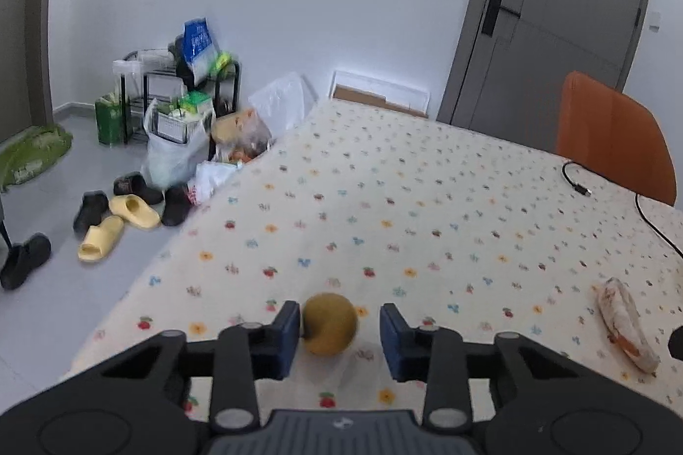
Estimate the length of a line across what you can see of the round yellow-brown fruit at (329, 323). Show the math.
Real size ≈ 2.8 cm
Opposite edges: (329, 292), (329, 357)
Apparent size = 357 - 292 = 65 px
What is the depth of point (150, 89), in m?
1.818
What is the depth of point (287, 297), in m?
0.187
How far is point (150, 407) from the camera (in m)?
0.057
